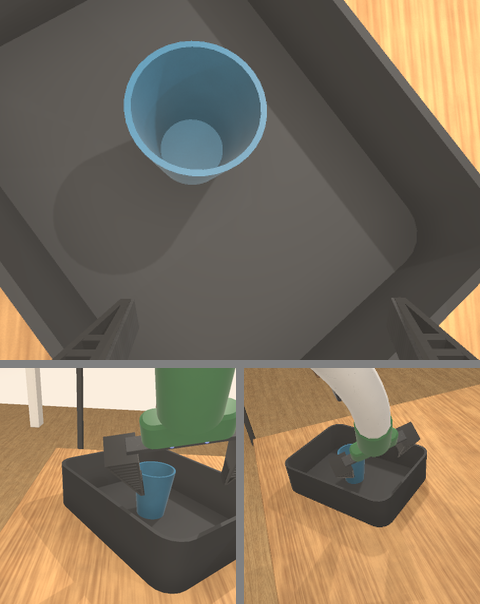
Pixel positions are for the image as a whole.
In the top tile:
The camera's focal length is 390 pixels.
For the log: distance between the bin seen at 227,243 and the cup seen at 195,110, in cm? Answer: About 9 centimeters.
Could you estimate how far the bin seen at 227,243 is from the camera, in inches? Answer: The camera is 10 inches from the bin seen at 227,243.
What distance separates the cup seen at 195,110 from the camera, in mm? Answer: Roughly 251 millimeters from the viewpoint.
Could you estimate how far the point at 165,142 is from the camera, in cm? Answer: Its depth is about 26 centimeters.
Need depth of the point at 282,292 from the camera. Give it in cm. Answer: Estimated at 26 centimeters.
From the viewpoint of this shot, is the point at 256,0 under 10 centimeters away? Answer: No.
